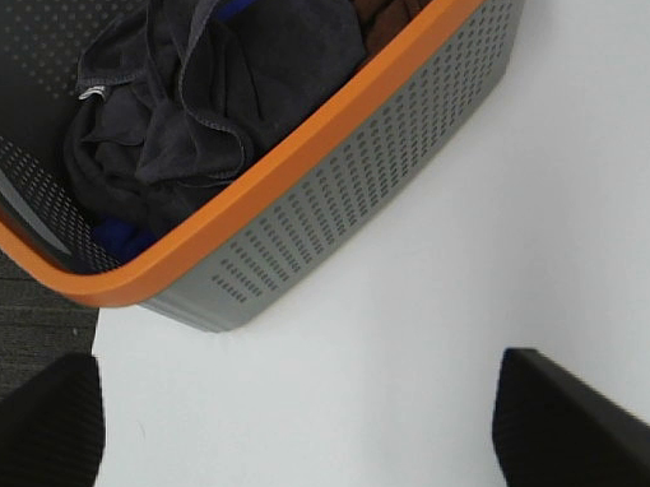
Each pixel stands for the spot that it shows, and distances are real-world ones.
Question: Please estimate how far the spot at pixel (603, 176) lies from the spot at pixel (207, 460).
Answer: 13.8 inches

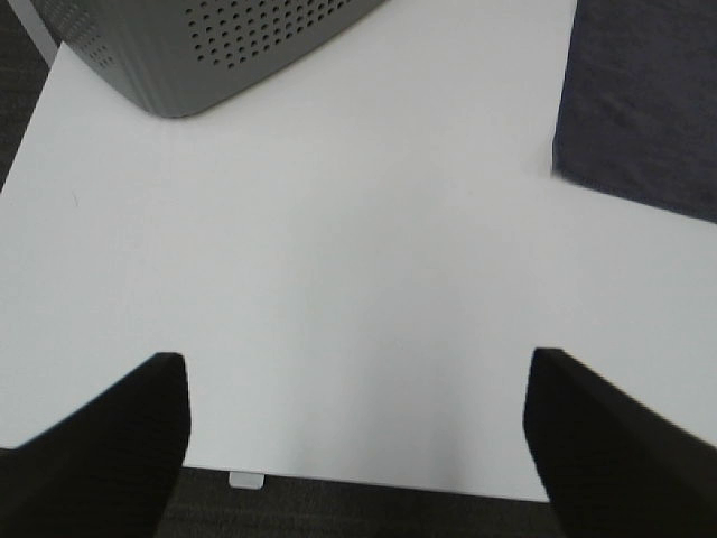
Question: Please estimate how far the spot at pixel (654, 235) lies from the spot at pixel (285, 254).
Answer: 10.7 inches

